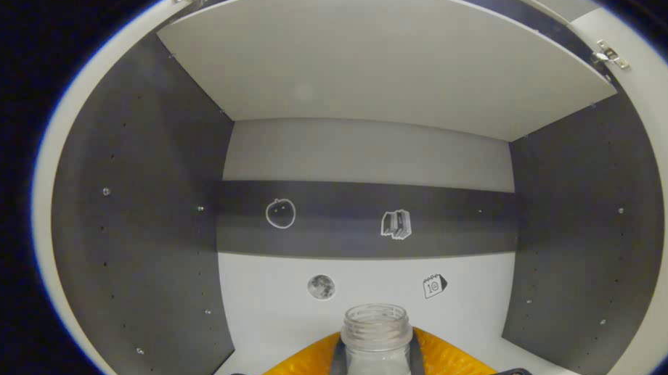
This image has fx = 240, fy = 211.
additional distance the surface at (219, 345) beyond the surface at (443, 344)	152 mm.
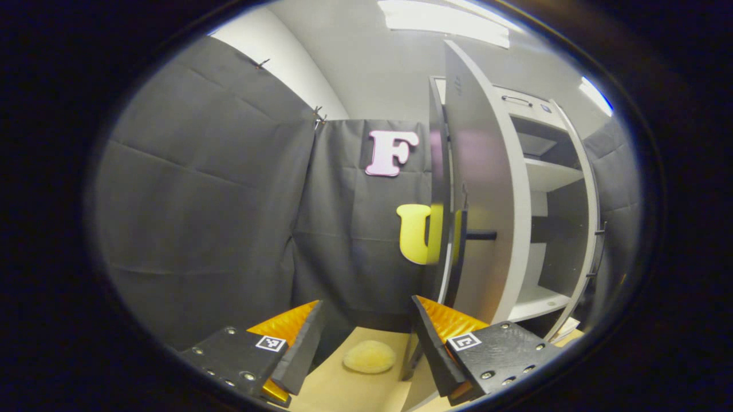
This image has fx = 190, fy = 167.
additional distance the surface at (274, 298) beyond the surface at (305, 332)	592 mm.
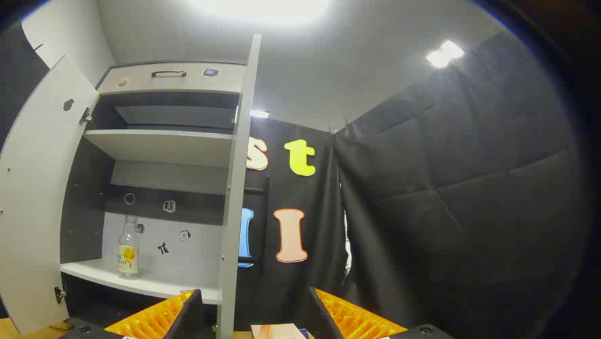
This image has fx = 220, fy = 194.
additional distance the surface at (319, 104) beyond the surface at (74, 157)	1266 mm.
